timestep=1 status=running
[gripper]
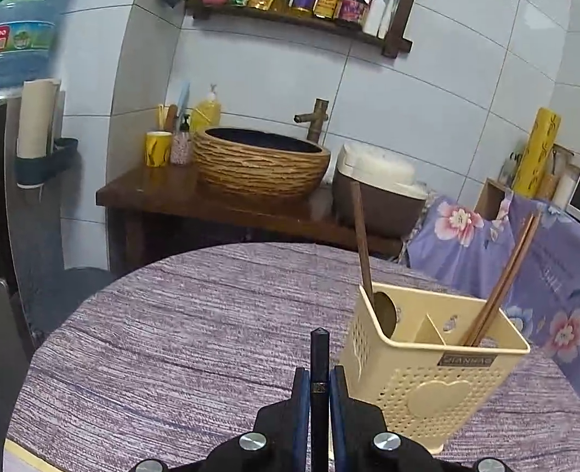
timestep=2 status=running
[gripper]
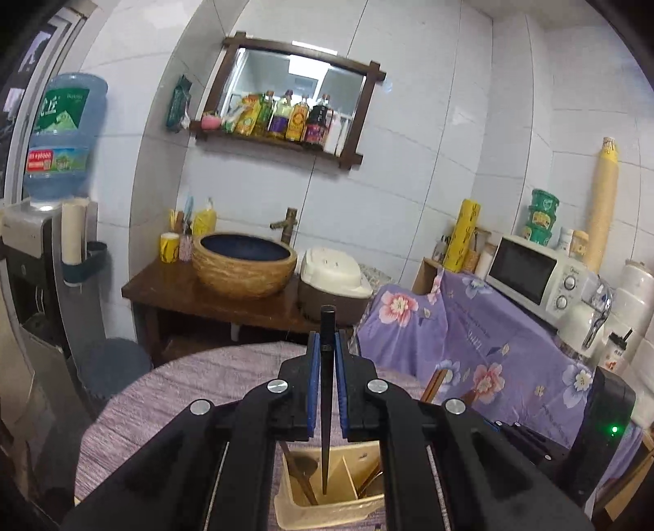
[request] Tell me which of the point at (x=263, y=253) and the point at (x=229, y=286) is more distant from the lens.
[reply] point at (x=263, y=253)
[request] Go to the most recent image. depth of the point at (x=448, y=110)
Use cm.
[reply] 103.1
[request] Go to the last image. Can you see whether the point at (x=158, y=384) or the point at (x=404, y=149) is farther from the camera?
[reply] point at (x=404, y=149)
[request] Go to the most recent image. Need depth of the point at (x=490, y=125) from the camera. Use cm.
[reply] 104.9
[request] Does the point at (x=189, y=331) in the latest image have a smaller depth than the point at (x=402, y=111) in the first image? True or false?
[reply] true
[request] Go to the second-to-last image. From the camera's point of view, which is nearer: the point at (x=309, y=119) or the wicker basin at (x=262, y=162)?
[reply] wicker basin at (x=262, y=162)
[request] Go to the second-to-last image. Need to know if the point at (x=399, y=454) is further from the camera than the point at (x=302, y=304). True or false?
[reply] false
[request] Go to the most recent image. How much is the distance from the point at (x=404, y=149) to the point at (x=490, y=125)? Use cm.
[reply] 63.7
